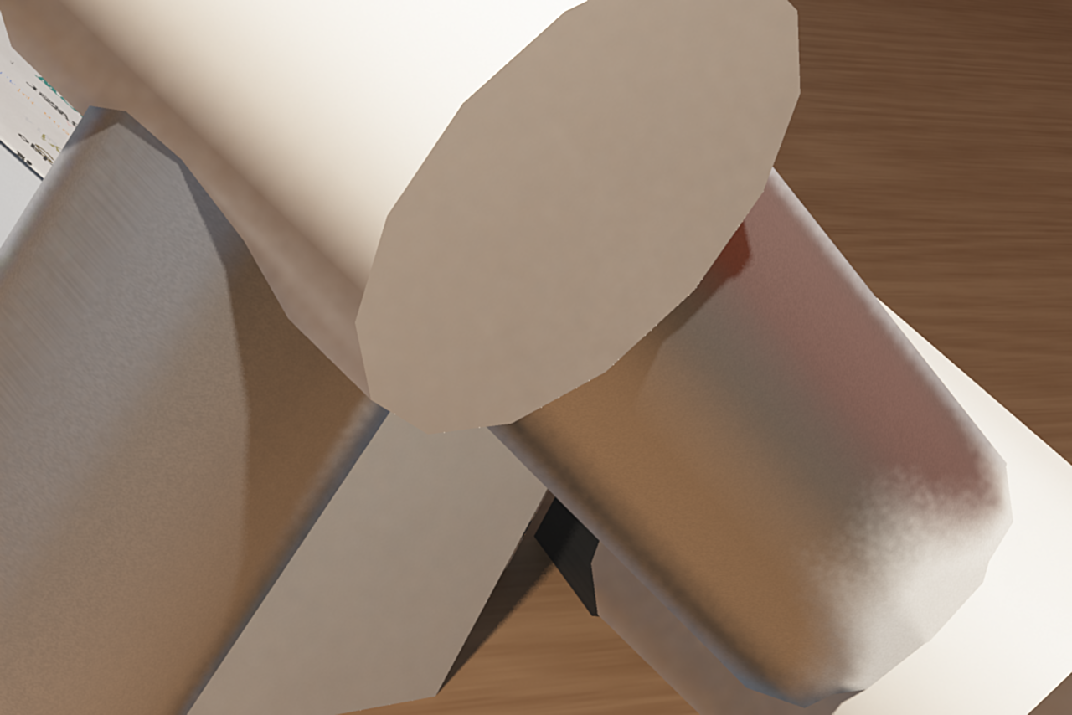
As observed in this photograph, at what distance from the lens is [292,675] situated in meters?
1.192

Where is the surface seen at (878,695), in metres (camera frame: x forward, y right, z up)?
(0.785, 0.075, -0.074)

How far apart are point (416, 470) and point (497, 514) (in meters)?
0.060

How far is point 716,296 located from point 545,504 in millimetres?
733

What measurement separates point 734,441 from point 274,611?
1.537ft

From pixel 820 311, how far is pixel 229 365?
0.446 feet

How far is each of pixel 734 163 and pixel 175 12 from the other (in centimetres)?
10.8

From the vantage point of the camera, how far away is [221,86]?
61.9cm

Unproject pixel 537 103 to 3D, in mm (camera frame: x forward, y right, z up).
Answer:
(604, 0, 43)

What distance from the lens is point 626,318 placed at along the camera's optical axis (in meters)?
0.668

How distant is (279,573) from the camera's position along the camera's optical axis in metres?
0.679

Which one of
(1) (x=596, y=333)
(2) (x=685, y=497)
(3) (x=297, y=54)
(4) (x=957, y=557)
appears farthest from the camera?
(4) (x=957, y=557)

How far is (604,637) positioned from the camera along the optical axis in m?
1.351

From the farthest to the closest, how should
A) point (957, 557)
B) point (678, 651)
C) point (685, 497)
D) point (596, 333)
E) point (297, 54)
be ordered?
point (678, 651)
point (957, 557)
point (685, 497)
point (596, 333)
point (297, 54)

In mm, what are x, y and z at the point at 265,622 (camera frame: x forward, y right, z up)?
(1160, -87, -85)

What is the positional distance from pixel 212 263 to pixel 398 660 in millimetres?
609

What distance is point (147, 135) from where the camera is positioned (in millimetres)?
641

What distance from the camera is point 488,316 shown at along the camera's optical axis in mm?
636

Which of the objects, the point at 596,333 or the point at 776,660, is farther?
the point at 776,660

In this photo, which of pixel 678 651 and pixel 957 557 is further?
pixel 678 651

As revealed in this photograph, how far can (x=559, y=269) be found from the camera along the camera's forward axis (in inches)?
25.26

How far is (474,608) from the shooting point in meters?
1.244

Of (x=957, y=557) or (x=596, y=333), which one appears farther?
(x=957, y=557)
